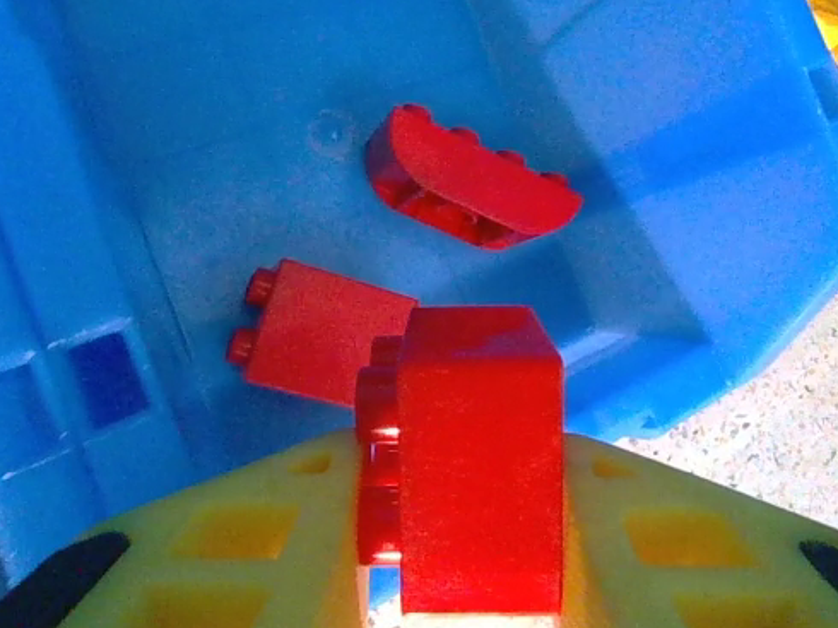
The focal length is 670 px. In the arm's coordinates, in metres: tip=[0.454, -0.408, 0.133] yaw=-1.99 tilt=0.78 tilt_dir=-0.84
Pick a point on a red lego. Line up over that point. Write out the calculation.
Red lego: pixel (478, 457)
Spot straight below the gripper: (460, 469)
Offset right in the image ~ -0.004 m
Offset up in the image ~ 0.004 m
Image right, in the arm's axes = (cos(yaw), sin(yaw)) = (cos(-1.99), sin(-1.99)) = (-0.407, -0.913)
Image up, in the arm's axes = (-sin(yaw), cos(yaw)) = (0.913, -0.407)
Move = offset right * image right + offset up * image up = -0.004 * (-0.407, -0.913) + 0.004 * (0.913, -0.407) = (0.005, 0.002) m
New position = tip + move = (0.454, -0.408) + (0.005, 0.002) = (0.459, -0.406) m
Length of the move = sqrt(0.005**2 + 0.002**2) = 0.005 m
Lined up to begin with (within 0.02 m)? 0.005 < 0.02, so yes
